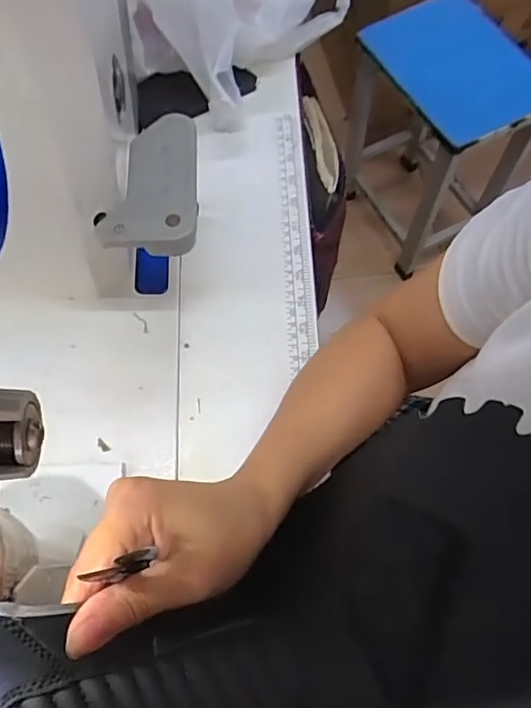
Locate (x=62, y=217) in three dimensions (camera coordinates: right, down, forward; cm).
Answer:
(-13.8, -9.2, 37.4)

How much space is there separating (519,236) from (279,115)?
33.0 cm

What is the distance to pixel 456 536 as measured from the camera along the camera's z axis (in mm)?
210

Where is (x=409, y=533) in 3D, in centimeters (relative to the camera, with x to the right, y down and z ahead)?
(5.9, 7.4, 22.3)

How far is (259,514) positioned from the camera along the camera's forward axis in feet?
0.87

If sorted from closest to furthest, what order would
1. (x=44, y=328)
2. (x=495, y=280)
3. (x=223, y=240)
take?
(x=495, y=280) → (x=44, y=328) → (x=223, y=240)

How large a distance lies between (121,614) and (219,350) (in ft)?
0.87

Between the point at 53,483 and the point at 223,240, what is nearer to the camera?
the point at 53,483

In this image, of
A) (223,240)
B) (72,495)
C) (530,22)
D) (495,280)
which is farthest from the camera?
(530,22)

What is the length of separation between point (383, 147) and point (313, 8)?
2.790ft

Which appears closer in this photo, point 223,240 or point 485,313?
point 485,313

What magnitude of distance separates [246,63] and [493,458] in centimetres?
48.4

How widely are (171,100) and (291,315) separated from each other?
26.7 centimetres

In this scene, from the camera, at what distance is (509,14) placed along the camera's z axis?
1.19 meters

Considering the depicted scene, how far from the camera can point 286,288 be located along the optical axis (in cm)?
47.8

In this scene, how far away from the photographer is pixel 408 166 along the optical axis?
144.8 cm

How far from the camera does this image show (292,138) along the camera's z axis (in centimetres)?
54.0

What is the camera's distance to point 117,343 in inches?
17.68

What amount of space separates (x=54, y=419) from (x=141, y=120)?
31.3 centimetres

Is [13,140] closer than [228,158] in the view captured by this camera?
Yes

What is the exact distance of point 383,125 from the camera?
4.397 feet

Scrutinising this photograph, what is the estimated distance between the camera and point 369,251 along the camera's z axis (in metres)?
1.34

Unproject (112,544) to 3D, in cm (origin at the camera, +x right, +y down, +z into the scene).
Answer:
(-6.4, 8.0, 22.6)
